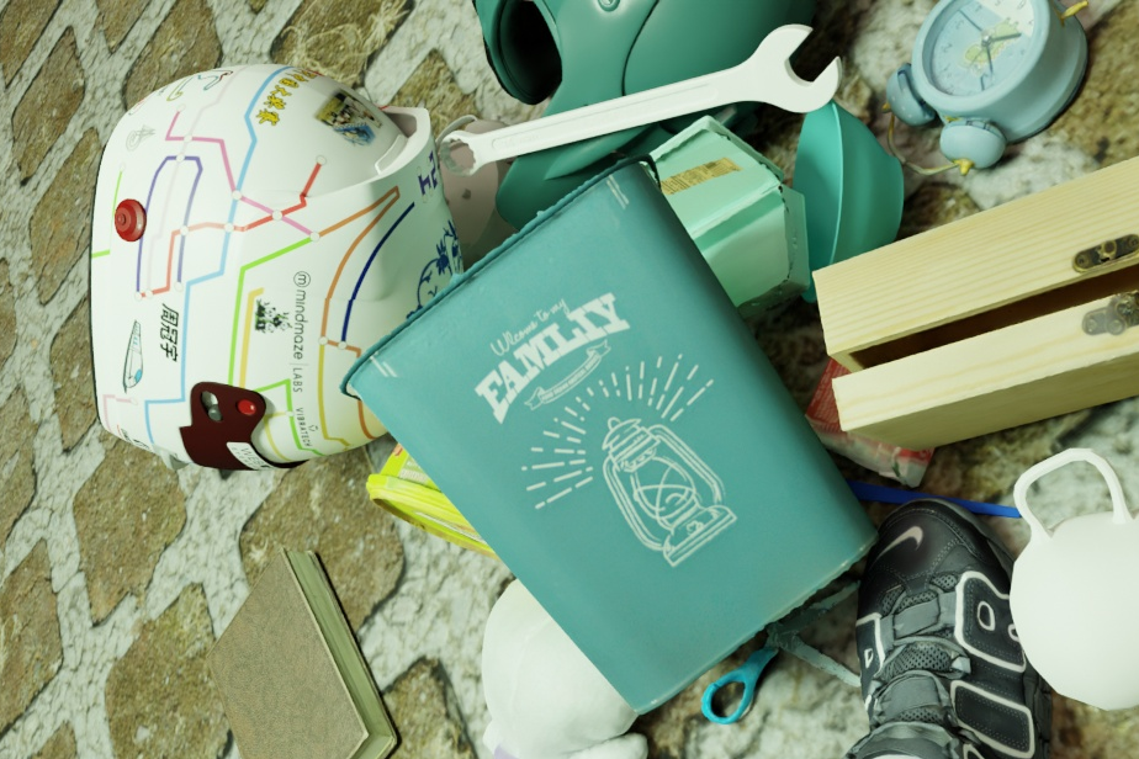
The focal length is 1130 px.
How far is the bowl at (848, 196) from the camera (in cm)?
67.1
